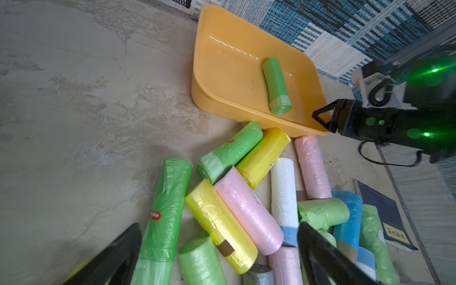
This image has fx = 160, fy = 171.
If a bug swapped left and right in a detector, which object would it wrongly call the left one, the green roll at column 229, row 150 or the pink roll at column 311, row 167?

the pink roll

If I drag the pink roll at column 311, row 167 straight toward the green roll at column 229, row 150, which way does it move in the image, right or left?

left

